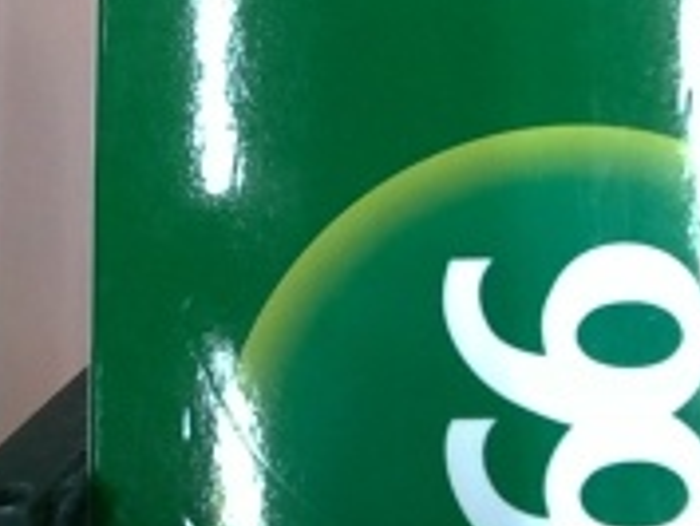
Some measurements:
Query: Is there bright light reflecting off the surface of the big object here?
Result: Yes, there is.
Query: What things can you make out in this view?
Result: A shiny green printed object, something dark at the lower left, and a pinkish background.
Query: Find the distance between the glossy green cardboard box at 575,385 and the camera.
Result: 2.5 inches
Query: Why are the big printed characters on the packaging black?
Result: They're actually white.
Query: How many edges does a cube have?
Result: Twelve.
